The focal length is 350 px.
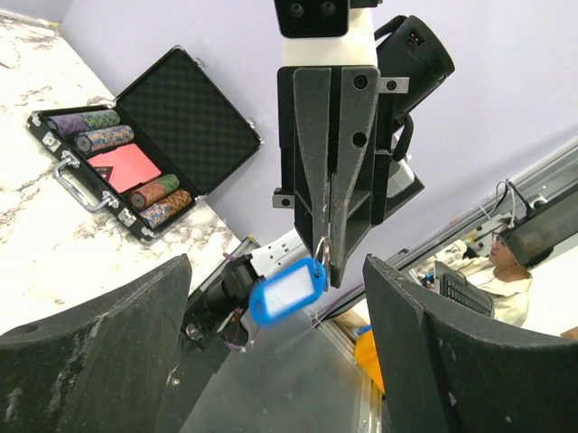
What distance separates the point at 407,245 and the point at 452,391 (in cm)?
85.1

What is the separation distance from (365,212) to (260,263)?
16.11 inches

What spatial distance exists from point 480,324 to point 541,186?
83.1 centimetres

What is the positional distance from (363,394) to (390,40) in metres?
0.92

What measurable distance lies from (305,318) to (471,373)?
0.92m

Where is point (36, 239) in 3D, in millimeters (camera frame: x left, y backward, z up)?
(374, -514, -27)

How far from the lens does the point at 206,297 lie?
685mm

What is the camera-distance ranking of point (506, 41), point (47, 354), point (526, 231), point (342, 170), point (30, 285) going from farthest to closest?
point (506, 41) → point (526, 231) → point (30, 285) → point (342, 170) → point (47, 354)

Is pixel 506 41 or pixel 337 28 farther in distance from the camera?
pixel 506 41

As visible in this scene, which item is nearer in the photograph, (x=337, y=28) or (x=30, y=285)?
(x=337, y=28)

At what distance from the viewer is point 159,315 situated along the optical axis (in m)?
0.12

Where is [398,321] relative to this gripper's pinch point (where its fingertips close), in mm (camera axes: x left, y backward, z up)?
(-38, 45, -11)

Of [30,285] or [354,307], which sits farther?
[354,307]

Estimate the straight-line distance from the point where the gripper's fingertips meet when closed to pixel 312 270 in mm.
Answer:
20

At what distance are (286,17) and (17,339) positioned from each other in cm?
20.3

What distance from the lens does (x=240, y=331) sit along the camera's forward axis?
0.73 metres

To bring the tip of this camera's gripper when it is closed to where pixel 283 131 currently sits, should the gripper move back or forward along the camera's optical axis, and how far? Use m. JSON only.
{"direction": "forward", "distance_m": 0.074}

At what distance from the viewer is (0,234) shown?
0.48 metres

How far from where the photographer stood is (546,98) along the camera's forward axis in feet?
2.37

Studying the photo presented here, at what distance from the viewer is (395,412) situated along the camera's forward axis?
10.9 centimetres

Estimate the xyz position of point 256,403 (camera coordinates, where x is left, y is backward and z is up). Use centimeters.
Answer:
(6.5, -64.5, -33.6)

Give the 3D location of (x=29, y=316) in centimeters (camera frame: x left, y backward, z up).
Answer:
(33.5, -44.6, -12.2)

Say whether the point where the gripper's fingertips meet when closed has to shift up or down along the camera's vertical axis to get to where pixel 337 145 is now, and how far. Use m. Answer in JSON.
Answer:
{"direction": "up", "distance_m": 0.062}

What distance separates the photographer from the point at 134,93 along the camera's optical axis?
2.653ft

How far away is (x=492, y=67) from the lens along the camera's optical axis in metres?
0.73

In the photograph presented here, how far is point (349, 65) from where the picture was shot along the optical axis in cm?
20.5

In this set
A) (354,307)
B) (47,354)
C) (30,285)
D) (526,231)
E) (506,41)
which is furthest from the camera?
(354,307)
